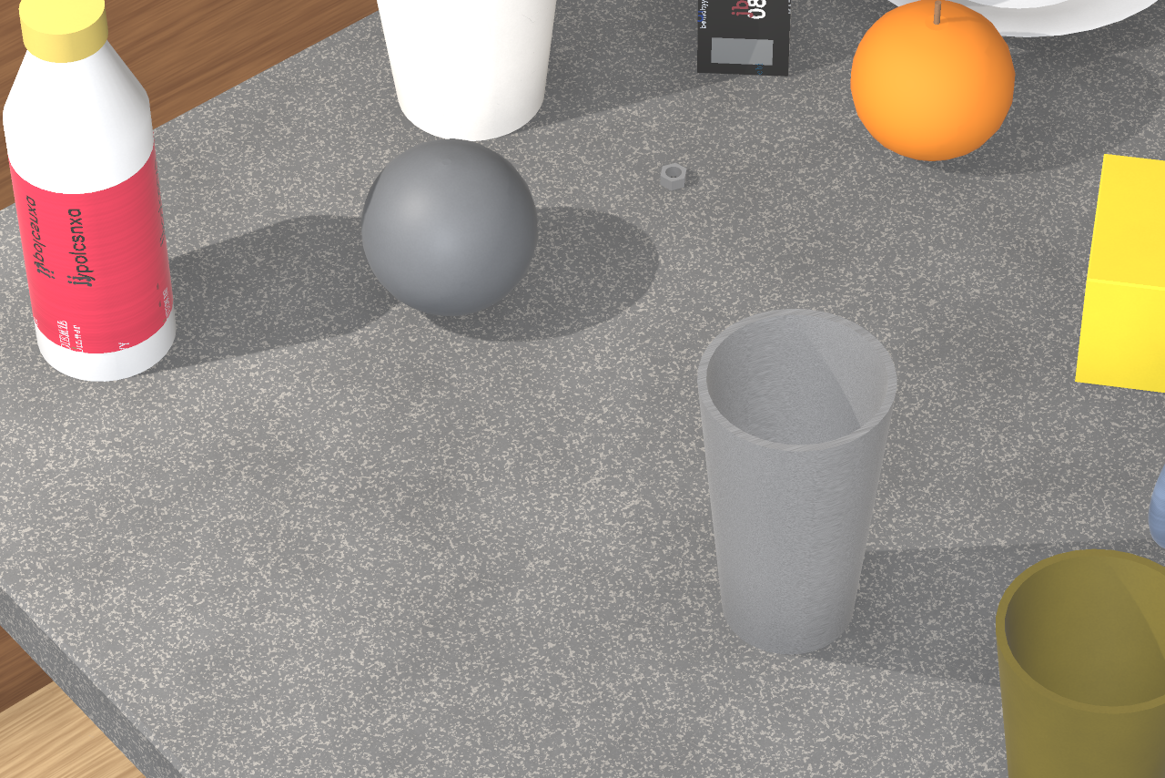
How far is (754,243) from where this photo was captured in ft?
4.964

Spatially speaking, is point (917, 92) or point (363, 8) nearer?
point (917, 92)

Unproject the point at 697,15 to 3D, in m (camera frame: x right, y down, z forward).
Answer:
(0.047, -0.153, 1.608)

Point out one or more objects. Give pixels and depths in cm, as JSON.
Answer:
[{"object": "nut", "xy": [673, 171], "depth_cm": 153.9}, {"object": "ball", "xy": [450, 227], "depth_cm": 143.9}]

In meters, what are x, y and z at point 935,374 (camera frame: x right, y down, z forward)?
(0.132, -0.005, 1.463)

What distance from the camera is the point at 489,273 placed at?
1.449 metres

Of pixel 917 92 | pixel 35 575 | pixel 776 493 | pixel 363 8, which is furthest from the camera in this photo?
pixel 363 8

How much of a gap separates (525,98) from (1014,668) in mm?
396

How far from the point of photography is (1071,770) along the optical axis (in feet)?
4.158

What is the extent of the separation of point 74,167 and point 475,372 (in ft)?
0.579

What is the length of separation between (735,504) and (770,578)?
0.036m

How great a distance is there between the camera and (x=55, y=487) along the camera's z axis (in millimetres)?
1427

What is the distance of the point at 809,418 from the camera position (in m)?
1.353

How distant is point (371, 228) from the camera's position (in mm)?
1455

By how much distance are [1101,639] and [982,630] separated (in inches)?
2.99

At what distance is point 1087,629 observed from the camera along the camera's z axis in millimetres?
1304

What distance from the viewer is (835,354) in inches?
52.36

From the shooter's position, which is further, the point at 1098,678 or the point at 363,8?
the point at 363,8
